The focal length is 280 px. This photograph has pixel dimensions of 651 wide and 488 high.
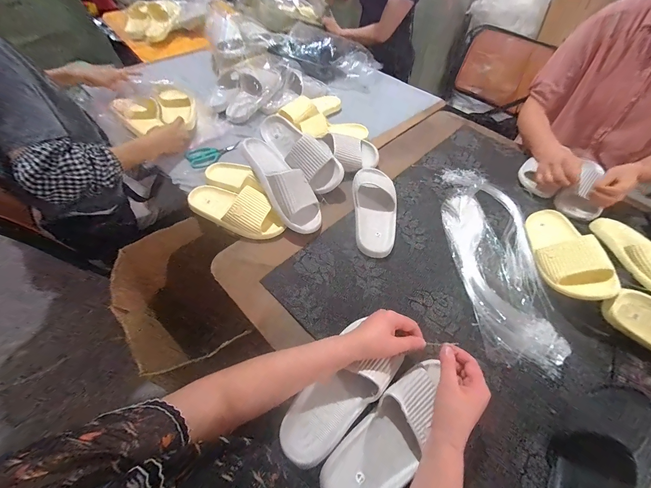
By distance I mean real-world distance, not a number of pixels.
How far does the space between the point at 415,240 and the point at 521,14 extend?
6.893 feet

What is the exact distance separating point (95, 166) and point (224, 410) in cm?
56.0

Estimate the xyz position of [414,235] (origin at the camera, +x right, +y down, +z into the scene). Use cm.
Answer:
(21.3, -1.9, 66.4)

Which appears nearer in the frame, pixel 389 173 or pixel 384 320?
pixel 384 320

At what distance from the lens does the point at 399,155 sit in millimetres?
929

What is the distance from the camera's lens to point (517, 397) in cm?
47.2

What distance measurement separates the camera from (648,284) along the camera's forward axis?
512mm

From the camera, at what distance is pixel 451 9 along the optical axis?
6.132 ft

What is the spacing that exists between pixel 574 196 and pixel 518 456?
627 millimetres

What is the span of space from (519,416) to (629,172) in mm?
646

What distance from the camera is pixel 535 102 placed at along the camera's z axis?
85.7 cm

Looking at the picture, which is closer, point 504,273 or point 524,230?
point 504,273

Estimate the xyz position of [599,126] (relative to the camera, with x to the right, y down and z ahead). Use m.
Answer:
(0.791, -0.340, 0.797)

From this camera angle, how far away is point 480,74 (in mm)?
2027

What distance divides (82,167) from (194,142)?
298mm

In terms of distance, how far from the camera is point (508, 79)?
2.002m

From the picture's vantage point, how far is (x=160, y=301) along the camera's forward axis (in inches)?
30.21

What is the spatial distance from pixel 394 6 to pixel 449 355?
4.793 ft

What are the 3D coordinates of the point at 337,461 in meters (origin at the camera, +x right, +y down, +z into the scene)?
(0.017, 0.309, 0.391)

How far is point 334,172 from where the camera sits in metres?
0.697

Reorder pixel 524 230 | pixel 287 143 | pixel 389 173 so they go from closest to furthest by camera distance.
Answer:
pixel 524 230 → pixel 287 143 → pixel 389 173

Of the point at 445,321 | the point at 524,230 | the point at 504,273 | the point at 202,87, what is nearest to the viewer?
the point at 445,321

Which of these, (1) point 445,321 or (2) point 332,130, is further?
(2) point 332,130
